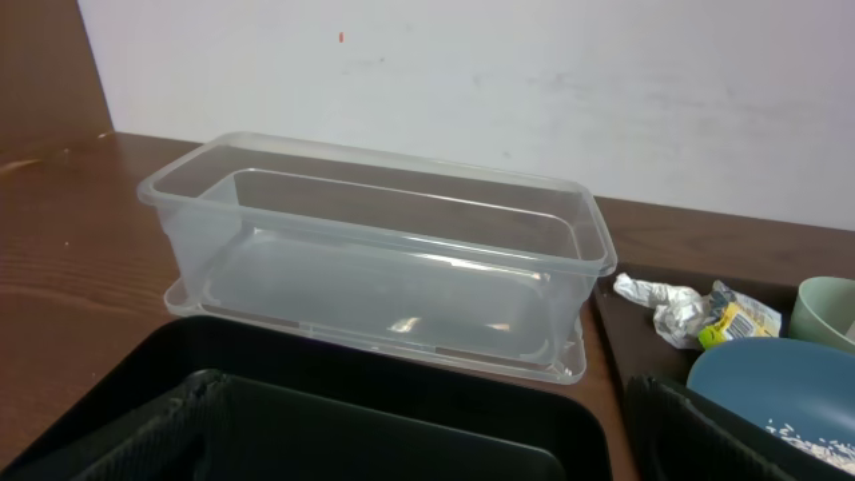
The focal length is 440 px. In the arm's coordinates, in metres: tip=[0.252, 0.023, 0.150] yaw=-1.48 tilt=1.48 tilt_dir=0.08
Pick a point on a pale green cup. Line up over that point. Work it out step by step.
Pale green cup: at (832, 309)
Spot straight below the gripper: below the image
Error right in the image ≈ 0.361 m
Error up in the image ≈ 0.220 m
Image right, in the arm's axes = (cos(yaw), sin(yaw)) = (cos(-1.48), sin(-1.48)) = (0.091, -0.996)
Image up, in the arm's axes = (-sin(yaw), cos(yaw)) = (0.996, 0.091)
Move = error right × image right + error up × image up = 0.361 × (0.091, -0.996) + 0.220 × (0.996, 0.091) = (0.252, -0.340) m
New position = tip + move = (0.252, 0.023) + (0.252, -0.340) = (0.504, -0.317) m
Distance to move = √(0.252² + (-0.340)²) = 0.423 m
Lined up already (within 0.02 m)? 0.423 ≥ 0.02, so no
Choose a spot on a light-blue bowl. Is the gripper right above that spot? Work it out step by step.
Light-blue bowl: at (779, 380)
Spot straight below the gripper: below the image
Error right in the image ≈ 0.260 m
Error up in the image ≈ 0.141 m
Image right, in the arm's axes = (cos(yaw), sin(yaw)) = (cos(-1.48), sin(-1.48)) = (0.091, -0.996)
Image up, in the arm's axes = (-sin(yaw), cos(yaw)) = (0.996, 0.091)
Move = error right × image right + error up × image up = 0.260 × (0.091, -0.996) + 0.141 × (0.996, 0.091) = (0.164, -0.246) m
New position = tip + move = (0.252, 0.023) + (0.164, -0.246) = (0.416, -0.223) m
Distance to move = √(0.164² + (-0.246)²) = 0.296 m
Lined up (within 0.02 m)? 0.296 ≥ 0.02, so no
